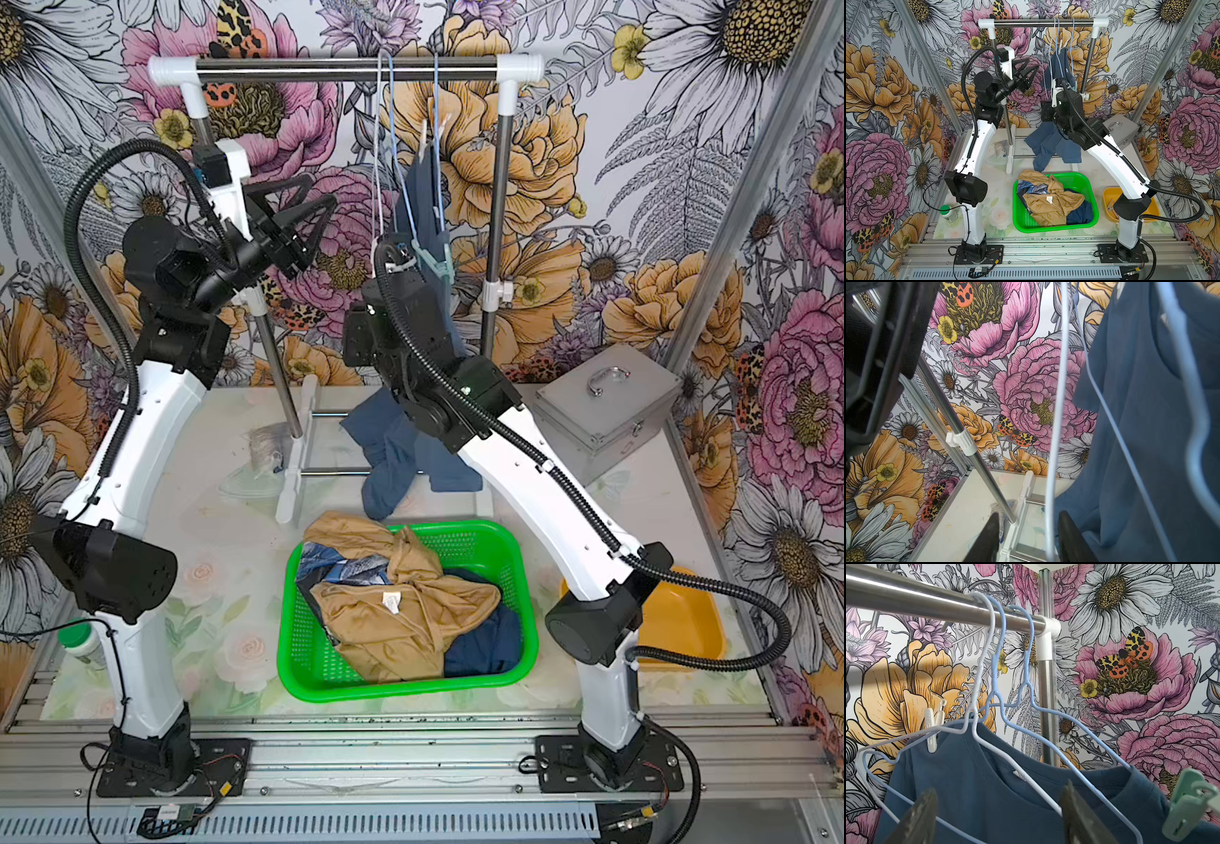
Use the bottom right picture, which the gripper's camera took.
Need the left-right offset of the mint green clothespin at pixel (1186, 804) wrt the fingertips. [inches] Something like 5.1 inches right.
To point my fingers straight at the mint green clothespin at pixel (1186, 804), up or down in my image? Down, in its own frame.
